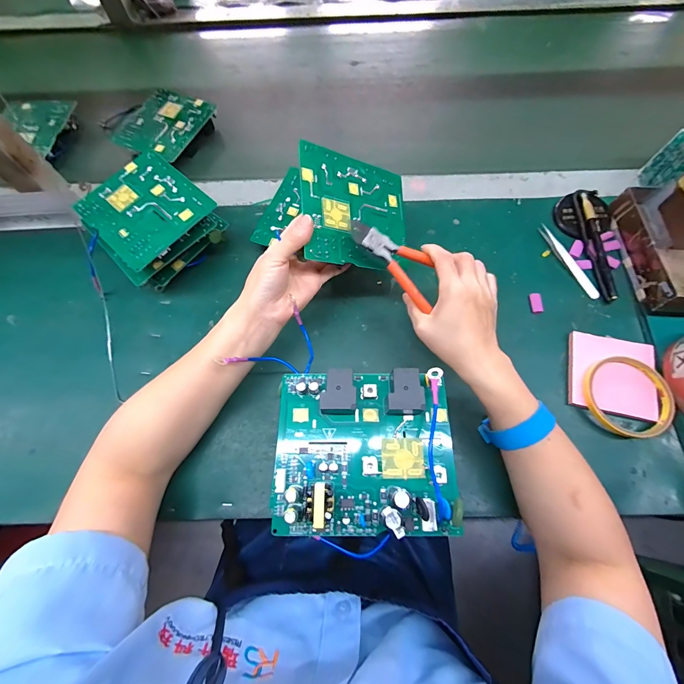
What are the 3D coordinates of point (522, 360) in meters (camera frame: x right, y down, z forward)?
(0.215, 0.022, 0.376)

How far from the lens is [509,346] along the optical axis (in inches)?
15.25

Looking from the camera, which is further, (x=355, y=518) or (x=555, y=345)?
(x=555, y=345)

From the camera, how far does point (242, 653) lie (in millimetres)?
212

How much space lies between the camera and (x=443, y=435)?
0.792 ft

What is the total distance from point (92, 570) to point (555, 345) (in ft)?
1.511

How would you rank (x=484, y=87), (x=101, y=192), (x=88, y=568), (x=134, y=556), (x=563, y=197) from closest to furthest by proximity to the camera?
(x=88, y=568) < (x=134, y=556) < (x=101, y=192) < (x=563, y=197) < (x=484, y=87)

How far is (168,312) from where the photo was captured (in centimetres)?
39.5

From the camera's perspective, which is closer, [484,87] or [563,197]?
[563,197]

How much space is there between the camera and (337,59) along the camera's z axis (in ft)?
1.828

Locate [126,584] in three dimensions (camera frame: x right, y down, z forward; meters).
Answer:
(-0.142, 0.160, 0.209)

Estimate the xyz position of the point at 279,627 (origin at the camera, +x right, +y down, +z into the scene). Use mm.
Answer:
(-46, 213, 235)

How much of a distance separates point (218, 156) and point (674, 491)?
2.307ft

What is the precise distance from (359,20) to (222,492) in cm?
84.3

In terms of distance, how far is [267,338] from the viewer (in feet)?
1.004

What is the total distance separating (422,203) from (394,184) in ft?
0.306

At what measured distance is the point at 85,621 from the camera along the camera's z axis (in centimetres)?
18.0

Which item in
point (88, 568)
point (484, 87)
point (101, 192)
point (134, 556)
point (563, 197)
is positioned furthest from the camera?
point (484, 87)

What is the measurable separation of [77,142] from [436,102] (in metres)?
0.590

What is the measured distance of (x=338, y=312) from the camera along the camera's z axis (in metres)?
0.393

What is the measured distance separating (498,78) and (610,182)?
0.293 meters

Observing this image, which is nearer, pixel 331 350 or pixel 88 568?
pixel 88 568

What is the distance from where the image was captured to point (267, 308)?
293 mm
